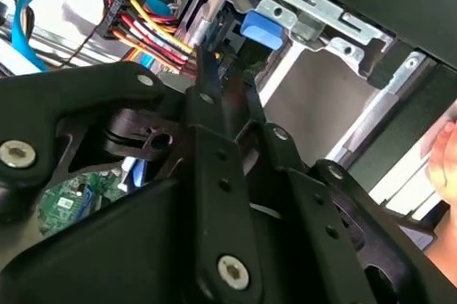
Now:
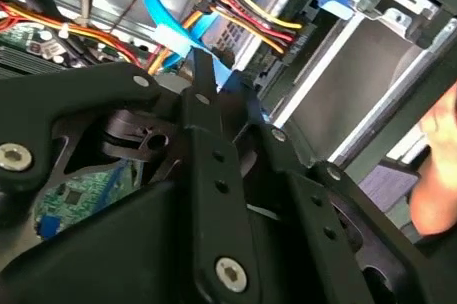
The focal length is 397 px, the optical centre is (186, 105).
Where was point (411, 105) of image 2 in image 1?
[369, 158]
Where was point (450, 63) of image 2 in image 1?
[417, 106]
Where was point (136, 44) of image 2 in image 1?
hidden
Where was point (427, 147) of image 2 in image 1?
[441, 204]
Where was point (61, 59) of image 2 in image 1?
hidden
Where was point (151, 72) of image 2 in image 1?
hidden
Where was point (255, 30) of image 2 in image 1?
[164, 60]
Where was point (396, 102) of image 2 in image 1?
[352, 153]
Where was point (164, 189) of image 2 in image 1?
on the gripper
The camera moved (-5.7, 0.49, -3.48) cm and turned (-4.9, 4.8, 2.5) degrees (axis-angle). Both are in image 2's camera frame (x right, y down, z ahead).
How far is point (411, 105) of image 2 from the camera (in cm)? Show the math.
In image 1: (369, 158)
Lens distortion: small
Corrected for the turn = (369, 158) rotated by (4.9, -4.8, -2.5) degrees = (330, 116)
Shift in x = 330 − 411 = -81 px
Pixels from centre = 330 − 186 = 144 px
Depth = (focal length × move right − pixels from centre × move ahead) / shift = (397 × (-5.7) − 144 × (-3.48)) / (-81) = (-2262.9 − (-501.12)) / (-81) = -1761.78 / (-81) = 21.8 cm
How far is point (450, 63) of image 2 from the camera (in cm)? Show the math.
In image 1: (417, 106)
Lens distortion: small
Corrected for the turn = (417, 106) rotated by (4.9, -4.8, -2.5) degrees = (374, 64)
Shift in x = 374 − 450 = -76 px
Pixels from centre = 374 − 186 = 188 px
Depth = (focal length × move right − pixels from centre × move ahead) / shift = (397 × (-5.7) − 188 × (-3.48)) / (-76) = (-2262.9 − (-654.24)) / (-76) = -1608.66 / (-76) = 21.2 cm
